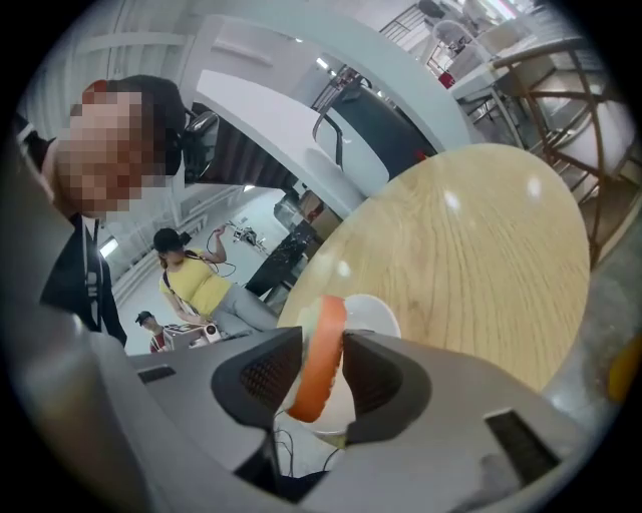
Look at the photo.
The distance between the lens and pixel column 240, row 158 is 67.7 inches.
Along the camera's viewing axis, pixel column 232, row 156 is 64.3 inches out.
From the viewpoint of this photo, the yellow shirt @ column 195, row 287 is 28.8 inches away.
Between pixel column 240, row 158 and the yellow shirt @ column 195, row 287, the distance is 72.4 inches.
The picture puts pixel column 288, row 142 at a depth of 38.2 inches.
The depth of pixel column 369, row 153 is 33.9 inches.
